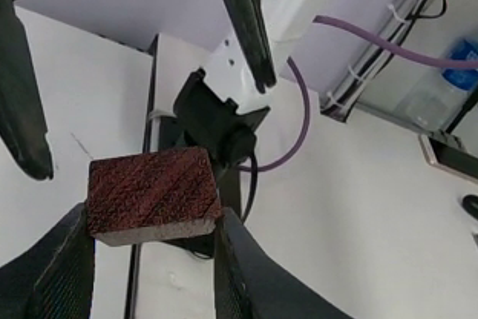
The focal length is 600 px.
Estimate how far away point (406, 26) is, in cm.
87.0
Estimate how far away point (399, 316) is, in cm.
69.2
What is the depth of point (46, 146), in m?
0.165
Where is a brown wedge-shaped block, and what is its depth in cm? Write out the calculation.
Pixel: (146, 198)
Edge pixels: (87, 206), (214, 188)
Apparent size = sqrt((214 - 87)**2 + (206 - 188)**2) = 128 px
True size ~ 2.9 cm
Distance from the camera = focal length * true size / apparent size = 600 * 2.9 / 128 = 13.6 cm
